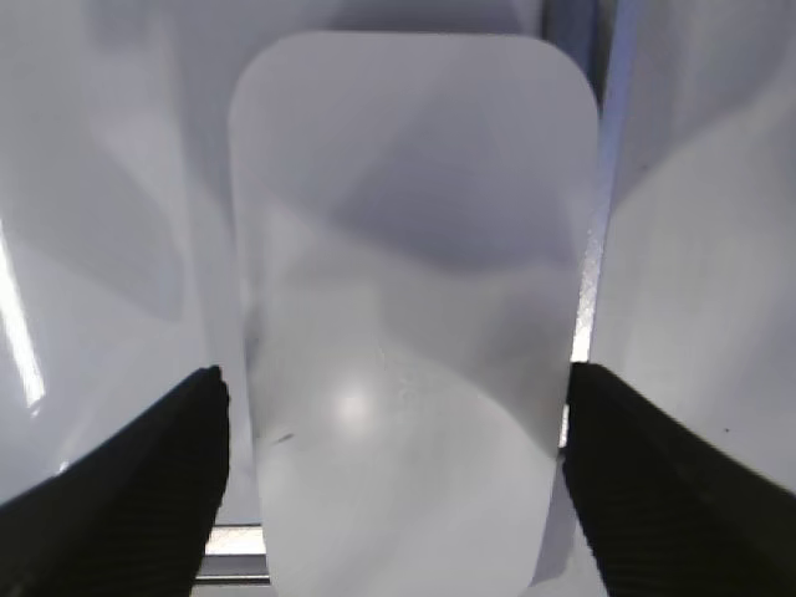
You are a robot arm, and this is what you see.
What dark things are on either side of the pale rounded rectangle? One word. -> Fingers
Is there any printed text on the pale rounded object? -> No, no printed text is visible on it.
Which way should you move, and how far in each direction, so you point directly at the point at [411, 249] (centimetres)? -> right by 0.3 cm and up by 3.3 cm
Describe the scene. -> A smooth, pale rectangular object with rounded corners fills the middle of the view, with soft shadows and a small bright glare spot on it. Two dark, blurry gripper fingers reach in from the lower left and lower right. The surroundings are light grey, glossy surfaces with some shiny metallic-looking strips.
